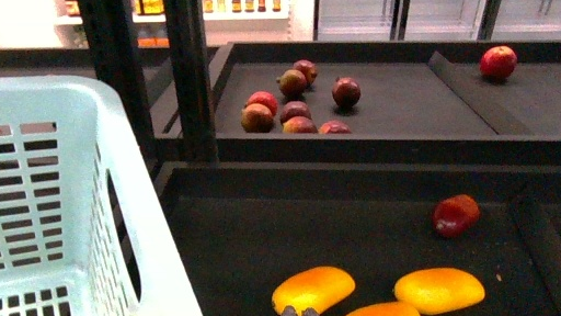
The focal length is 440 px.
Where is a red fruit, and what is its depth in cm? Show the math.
Position in the image: (457, 214)
Edge pixels: (444, 200), (465, 231)
Size in pixels = sqrt((465 - 444)^2 + (231 - 200)^2) = 37 px
Physical size: about 6.4 cm
Distance = focal length * physical size / size in pixels = 440 * 6.4 / 37 = 76.1 cm
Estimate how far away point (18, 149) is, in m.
0.34
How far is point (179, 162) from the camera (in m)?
0.86
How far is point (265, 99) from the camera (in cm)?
109.5
